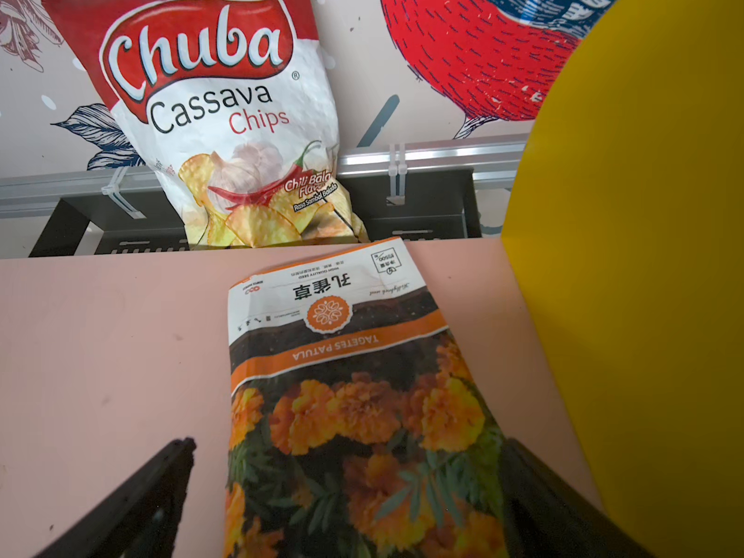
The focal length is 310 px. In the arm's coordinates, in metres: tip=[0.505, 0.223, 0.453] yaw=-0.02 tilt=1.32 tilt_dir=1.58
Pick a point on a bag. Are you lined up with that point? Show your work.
Bag: at (365, 442)
Spot straight below the gripper: (350, 484)
Offset right in the image ≈ 0.006 m
Offset up in the image ≈ 0.013 m
Image right, in the arm's axes = (cos(yaw), sin(yaw)) = (cos(-0.02), sin(-0.02)) = (1.000, -0.020)
Image up, in the arm's axes = (-sin(yaw), cos(yaw)) = (0.020, 1.000)
Move = offset right × image right + offset up × image up = 0.006 × (1.000, -0.020) + 0.013 × (0.020, 1.000) = (0.006, 0.013) m
Target = tip + move = (0.505, 0.223) + (0.006, 0.013) = (0.511, 0.236) m
Length of the move = √(0.006² + 0.013²) = 0.014 m
Lined up (within 0.02 m)? 0.014 < 0.02, so yes
